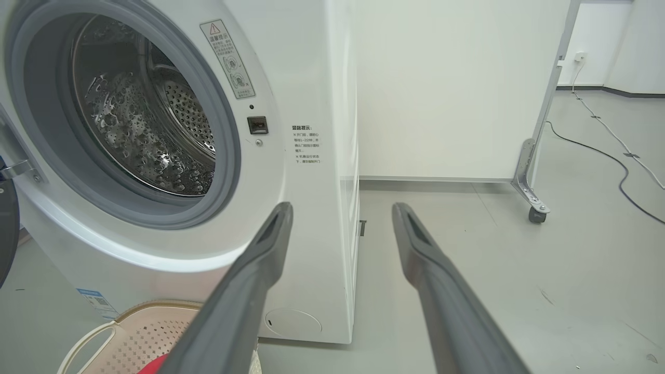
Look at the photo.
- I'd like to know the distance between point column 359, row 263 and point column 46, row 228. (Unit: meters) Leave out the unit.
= 0.66
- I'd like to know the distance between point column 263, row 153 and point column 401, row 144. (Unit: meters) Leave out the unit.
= 0.67
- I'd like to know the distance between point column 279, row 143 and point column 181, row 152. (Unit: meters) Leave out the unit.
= 0.53
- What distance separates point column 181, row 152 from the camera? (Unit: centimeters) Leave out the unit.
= 70
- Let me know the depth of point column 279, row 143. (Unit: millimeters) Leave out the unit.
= 304
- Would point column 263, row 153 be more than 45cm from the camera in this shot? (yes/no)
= No.
